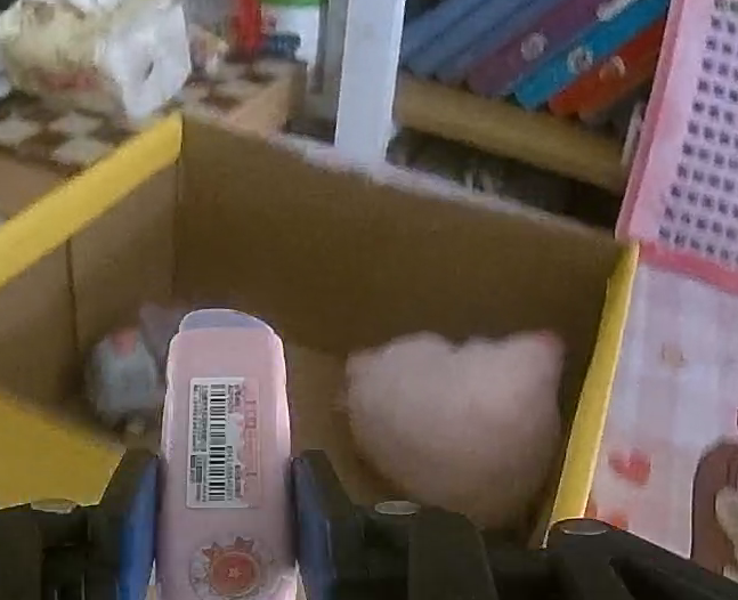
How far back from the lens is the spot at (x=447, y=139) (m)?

0.712 meters

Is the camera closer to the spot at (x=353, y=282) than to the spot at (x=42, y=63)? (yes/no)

yes

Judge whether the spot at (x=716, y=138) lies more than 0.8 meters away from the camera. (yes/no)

no

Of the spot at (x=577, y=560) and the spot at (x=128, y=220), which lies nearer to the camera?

the spot at (x=577, y=560)

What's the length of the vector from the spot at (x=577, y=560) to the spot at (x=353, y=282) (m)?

0.350 meters

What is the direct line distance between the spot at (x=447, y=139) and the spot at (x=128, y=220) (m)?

0.373 meters

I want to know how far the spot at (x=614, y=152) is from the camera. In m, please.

0.663 meters

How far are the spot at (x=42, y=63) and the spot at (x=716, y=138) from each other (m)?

0.482 meters

